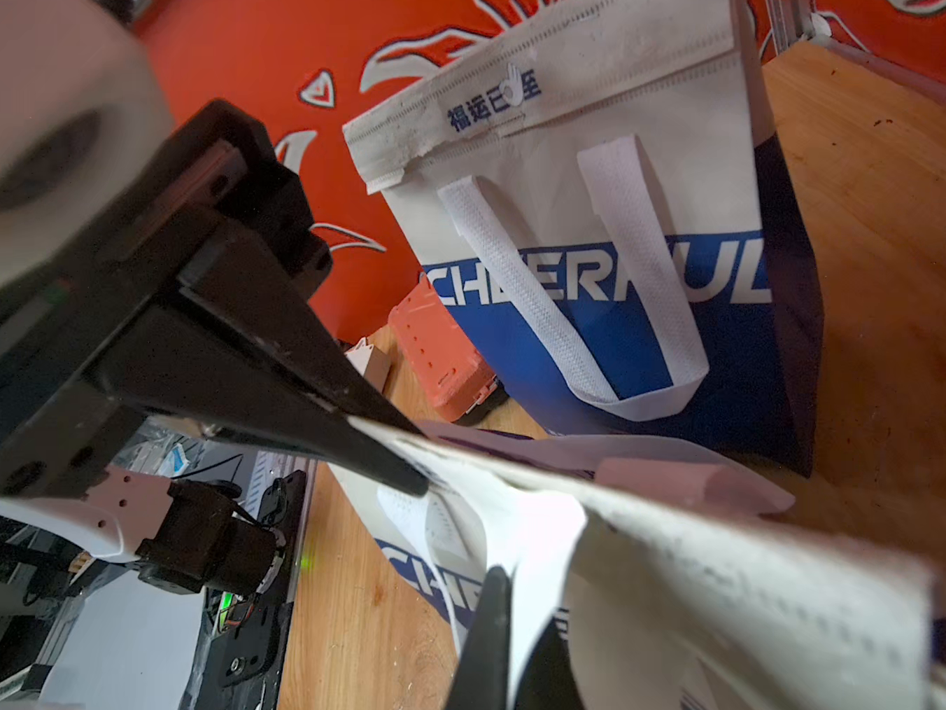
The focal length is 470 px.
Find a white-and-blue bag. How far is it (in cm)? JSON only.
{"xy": [576, 169], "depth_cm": 20.3}
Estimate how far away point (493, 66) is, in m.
0.197
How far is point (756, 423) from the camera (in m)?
0.234
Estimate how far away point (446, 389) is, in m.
0.441
